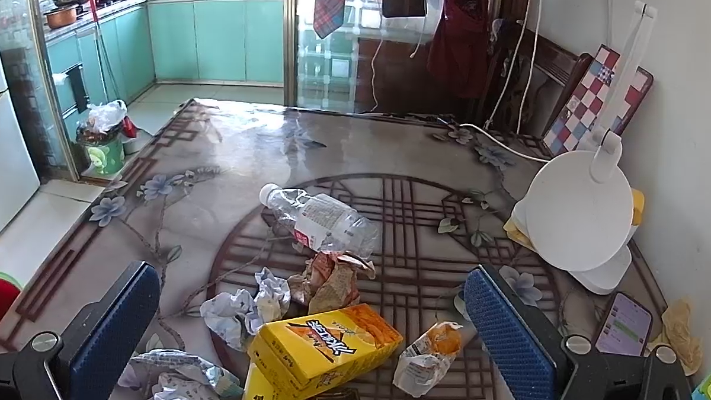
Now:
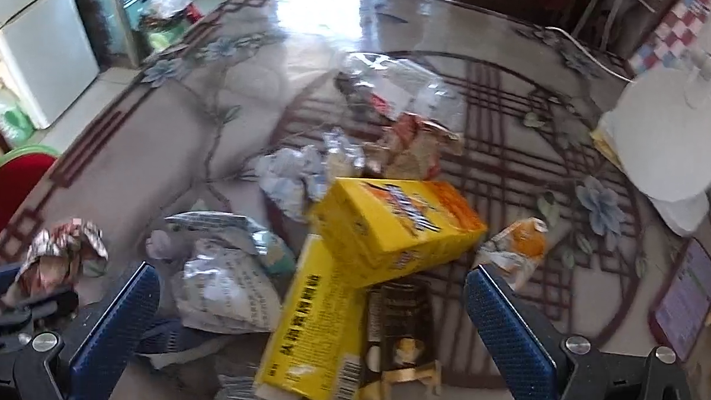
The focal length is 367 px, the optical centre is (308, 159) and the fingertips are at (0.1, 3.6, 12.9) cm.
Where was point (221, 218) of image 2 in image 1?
[177, 358]
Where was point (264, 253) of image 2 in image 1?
[214, 385]
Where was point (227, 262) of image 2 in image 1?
[187, 392]
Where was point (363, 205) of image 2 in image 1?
[288, 344]
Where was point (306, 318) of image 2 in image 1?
out of view
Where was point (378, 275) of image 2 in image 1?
[308, 393]
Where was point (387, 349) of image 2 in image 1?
out of view
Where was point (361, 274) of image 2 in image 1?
[292, 394]
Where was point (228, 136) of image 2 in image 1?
[172, 276]
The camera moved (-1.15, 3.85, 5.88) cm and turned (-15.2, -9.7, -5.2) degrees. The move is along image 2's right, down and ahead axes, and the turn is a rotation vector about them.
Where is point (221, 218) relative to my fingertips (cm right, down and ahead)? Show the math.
Match in image 1: (177, 358)
Lens distortion: too large to triangulate
Depth by eye ≈ 23.2 cm
Right of the camera ≈ -5.7 cm
Down from the camera ≈ 3.9 cm
Offset = (right, down, depth) - fingertips = (-5.7, 3.9, 23.2) - (0.1, 3.6, 12.9) = (-5.8, 0.3, 10.3) cm
Would closing now pinch that exact spot? no
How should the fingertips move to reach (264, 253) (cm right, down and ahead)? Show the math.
Match in image 1: (214, 385)
Lens distortion: too large to triangulate
Depth by eye ≈ 20.6 cm
Right of the camera ≈ -2.5 cm
Down from the camera ≈ 5.5 cm
Offset = (right, down, depth) - fingertips = (-2.5, 5.5, 20.6) - (0.1, 3.6, 12.9) = (-2.6, 1.9, 7.7) cm
Would closing now pinch that exact spot? no
